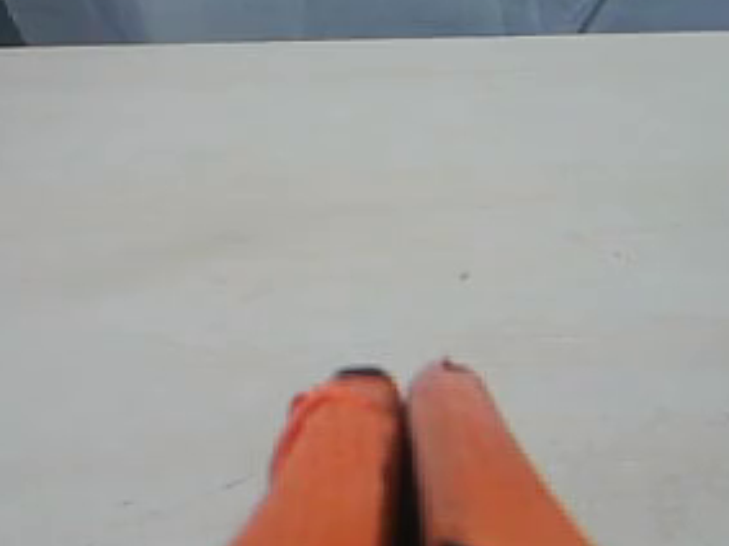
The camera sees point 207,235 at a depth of 52.6 centimeters.
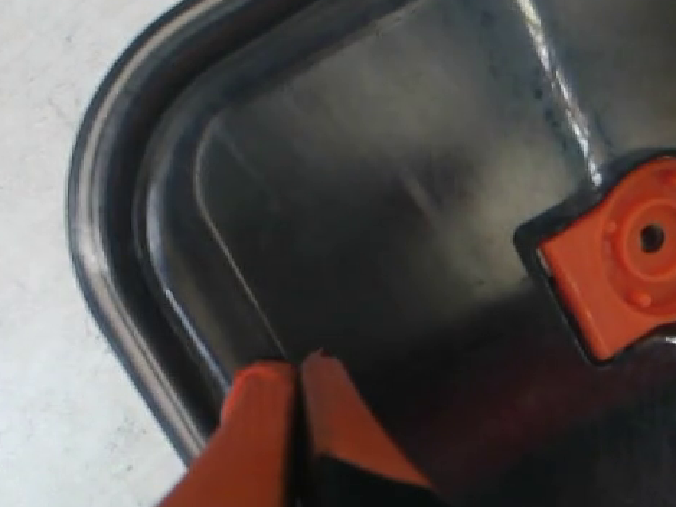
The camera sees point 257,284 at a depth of 18.3 centimeters.
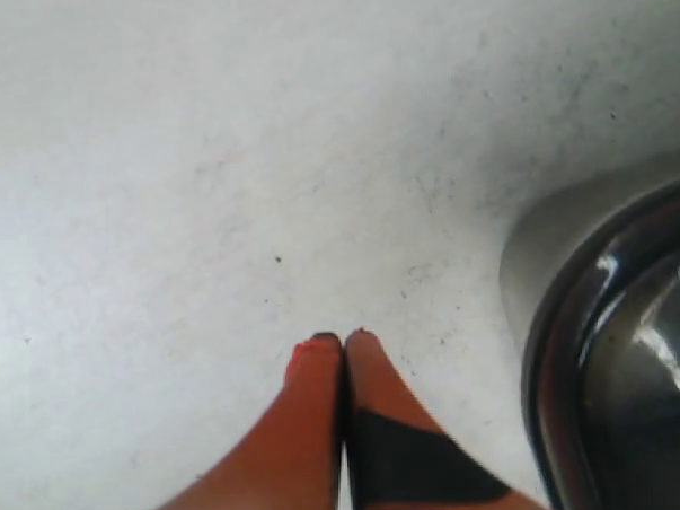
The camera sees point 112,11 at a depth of 15.7 centimeters.
